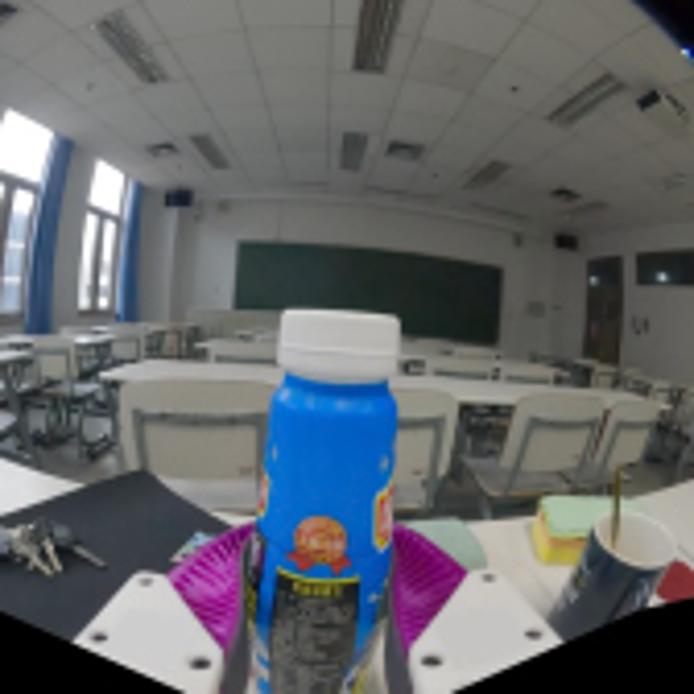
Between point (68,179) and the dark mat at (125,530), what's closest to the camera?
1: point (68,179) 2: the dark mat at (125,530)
2
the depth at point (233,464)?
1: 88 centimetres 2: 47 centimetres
1
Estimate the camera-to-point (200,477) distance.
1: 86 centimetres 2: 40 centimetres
1
